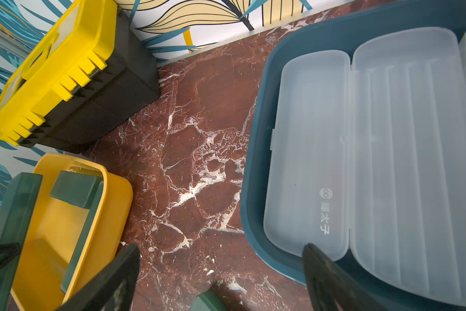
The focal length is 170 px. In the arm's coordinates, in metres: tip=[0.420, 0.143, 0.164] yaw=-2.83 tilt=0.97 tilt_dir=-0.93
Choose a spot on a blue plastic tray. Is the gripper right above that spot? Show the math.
Blue plastic tray: pixel (340, 33)
Spot straight below the gripper: (257, 248)
Offset right in the image ≈ 0.114 m
Offset up in the image ≈ 0.204 m
Image right, in the arm's axes = (cos(yaw), sin(yaw)) = (cos(-2.83), sin(-2.83)) = (-0.952, -0.307)
Image up, in the arm's axes = (-sin(yaw), cos(yaw)) = (0.307, -0.952)
Move = offset right × image right + offset up × image up = 0.114 × (-0.952, -0.307) + 0.204 × (0.307, -0.952) = (-0.046, -0.229) m
New position = tip + move = (0.420, 0.143) + (-0.046, -0.229) = (0.374, -0.086) m
Distance to move = √((-0.046)² + (-0.229)²) = 0.234 m
Lined up (within 0.02 m)? 0.234 ≥ 0.02, so no
